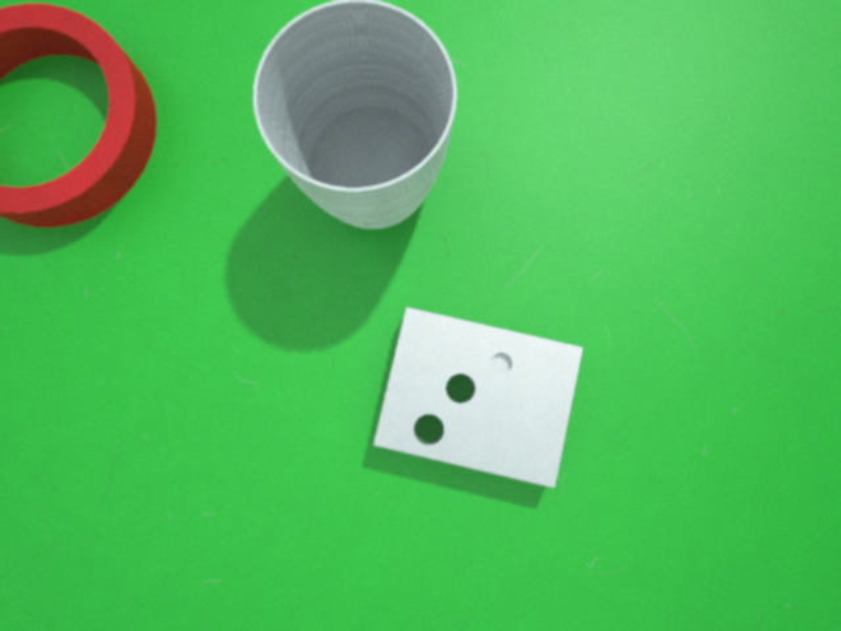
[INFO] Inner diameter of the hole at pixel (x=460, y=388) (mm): 13
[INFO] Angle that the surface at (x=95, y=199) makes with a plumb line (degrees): 0
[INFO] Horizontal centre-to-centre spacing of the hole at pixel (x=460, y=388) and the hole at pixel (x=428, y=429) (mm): 22
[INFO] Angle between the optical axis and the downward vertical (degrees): 8
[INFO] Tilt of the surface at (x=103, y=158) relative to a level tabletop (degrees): 0
